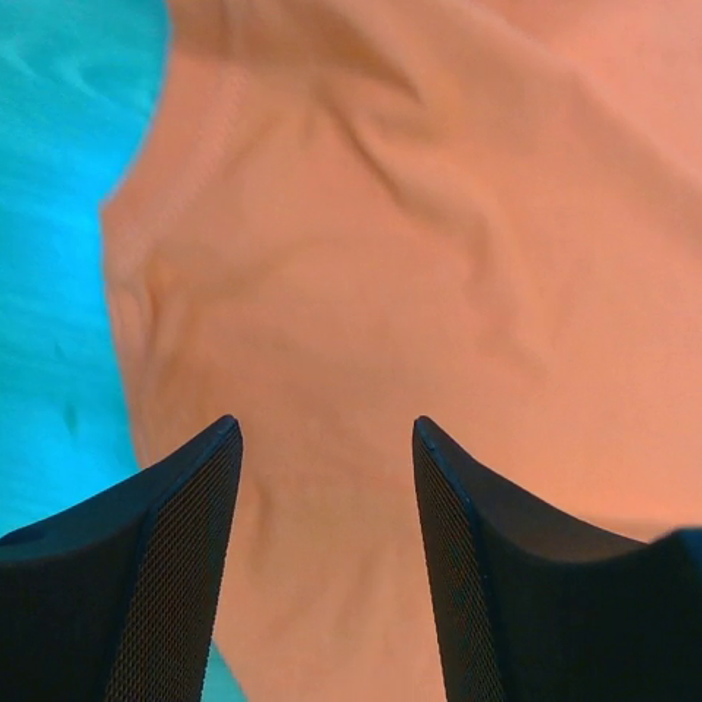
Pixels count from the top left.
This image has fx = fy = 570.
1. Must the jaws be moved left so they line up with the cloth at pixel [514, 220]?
no
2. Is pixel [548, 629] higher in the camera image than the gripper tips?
no
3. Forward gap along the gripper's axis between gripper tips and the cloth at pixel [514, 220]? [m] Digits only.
0.13
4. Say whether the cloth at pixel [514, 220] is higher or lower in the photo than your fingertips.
higher
